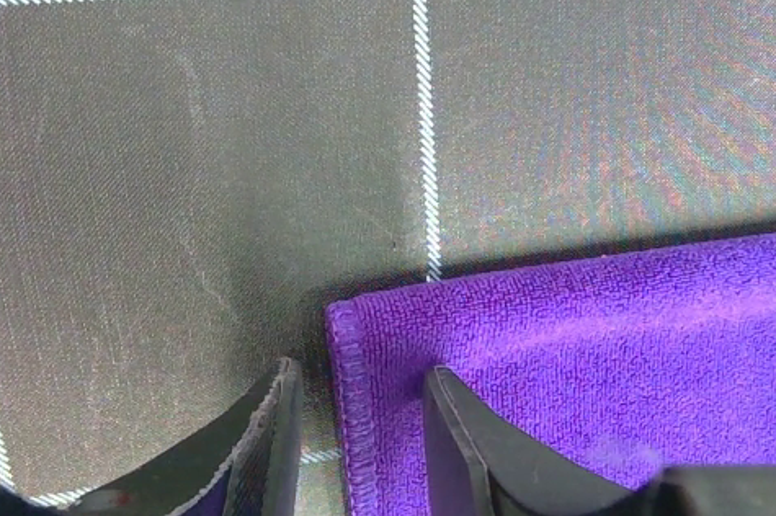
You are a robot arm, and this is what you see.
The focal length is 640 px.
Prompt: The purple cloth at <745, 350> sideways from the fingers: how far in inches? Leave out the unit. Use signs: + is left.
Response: -3.9

